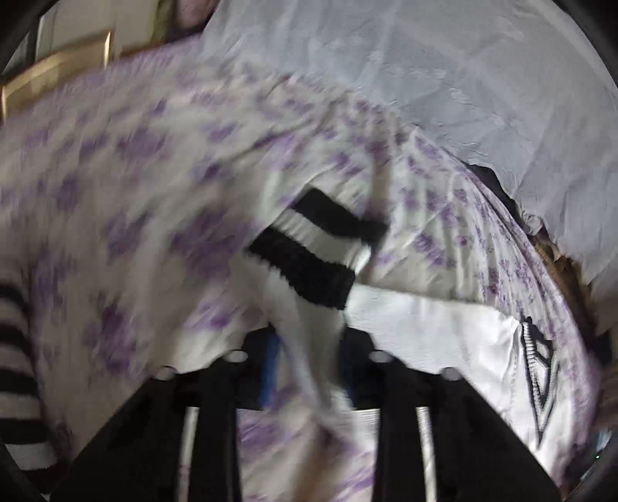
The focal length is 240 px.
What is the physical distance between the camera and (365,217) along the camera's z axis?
22.8 centimetres

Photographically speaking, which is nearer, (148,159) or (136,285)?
(136,285)

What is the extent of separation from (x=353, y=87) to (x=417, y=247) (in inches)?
18.40

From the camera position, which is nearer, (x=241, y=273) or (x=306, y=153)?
(x=241, y=273)

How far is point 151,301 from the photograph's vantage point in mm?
122

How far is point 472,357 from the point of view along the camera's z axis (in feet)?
0.545

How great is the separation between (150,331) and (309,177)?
0.201 metres

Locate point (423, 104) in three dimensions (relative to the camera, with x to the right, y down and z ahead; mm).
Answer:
(301, -381, 461)

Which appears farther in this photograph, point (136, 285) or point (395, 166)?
point (395, 166)

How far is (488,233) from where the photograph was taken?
1.075 feet

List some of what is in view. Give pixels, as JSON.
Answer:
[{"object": "white sweater", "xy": [539, 382]}]

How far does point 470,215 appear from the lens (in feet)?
1.028

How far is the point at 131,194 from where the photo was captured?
0.515 feet

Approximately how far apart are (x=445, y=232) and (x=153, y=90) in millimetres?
488

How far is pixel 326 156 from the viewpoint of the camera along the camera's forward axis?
269 mm

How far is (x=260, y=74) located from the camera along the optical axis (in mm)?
411

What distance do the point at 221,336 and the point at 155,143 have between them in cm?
21.2

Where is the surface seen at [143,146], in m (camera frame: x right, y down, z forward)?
(-0.171, -0.114, 0.189)
